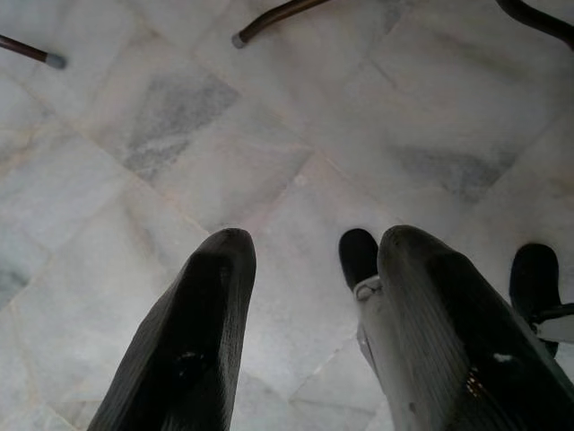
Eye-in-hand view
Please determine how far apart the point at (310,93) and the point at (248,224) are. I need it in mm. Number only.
272
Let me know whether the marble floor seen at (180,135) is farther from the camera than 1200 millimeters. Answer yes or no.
No
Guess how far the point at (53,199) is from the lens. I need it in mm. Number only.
743
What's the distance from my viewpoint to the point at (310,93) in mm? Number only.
688
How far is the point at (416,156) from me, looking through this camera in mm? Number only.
662
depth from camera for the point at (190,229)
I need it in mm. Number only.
701
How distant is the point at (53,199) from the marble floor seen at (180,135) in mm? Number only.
299
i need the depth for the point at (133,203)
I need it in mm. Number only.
720
